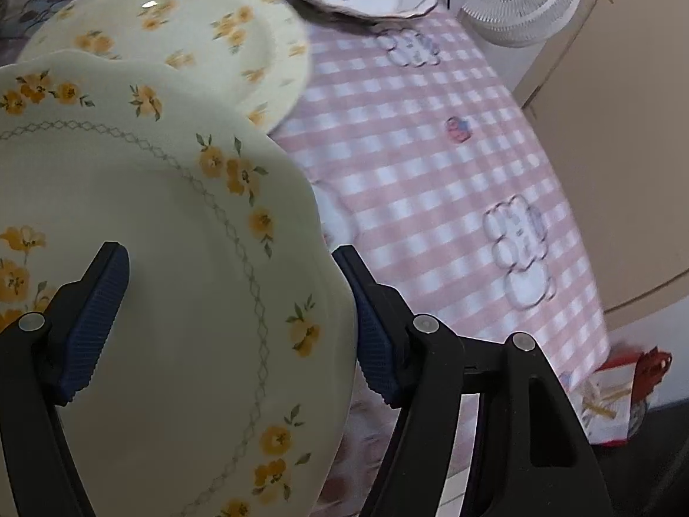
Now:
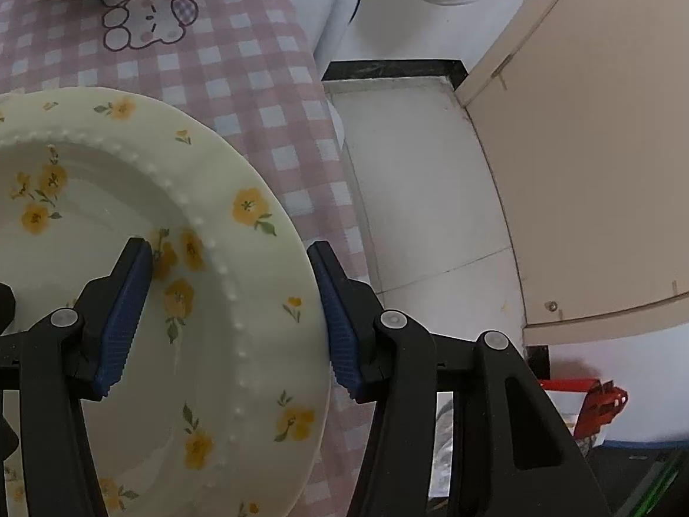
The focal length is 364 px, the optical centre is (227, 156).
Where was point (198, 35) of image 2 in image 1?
[445, 62]
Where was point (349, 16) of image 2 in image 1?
hidden
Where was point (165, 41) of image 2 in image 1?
[430, 64]
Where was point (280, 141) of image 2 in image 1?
[512, 128]
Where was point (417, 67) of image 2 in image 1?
hidden
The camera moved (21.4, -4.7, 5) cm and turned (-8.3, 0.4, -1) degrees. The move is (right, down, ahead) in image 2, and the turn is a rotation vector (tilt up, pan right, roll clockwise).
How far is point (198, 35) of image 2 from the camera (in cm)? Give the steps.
Match in image 1: (445, 62)
Lens distortion: too large to triangulate
Depth ≈ 21.3 cm
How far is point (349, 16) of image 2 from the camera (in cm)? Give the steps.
Match in image 1: hidden, so can't triangulate
Depth ≈ 58.6 cm
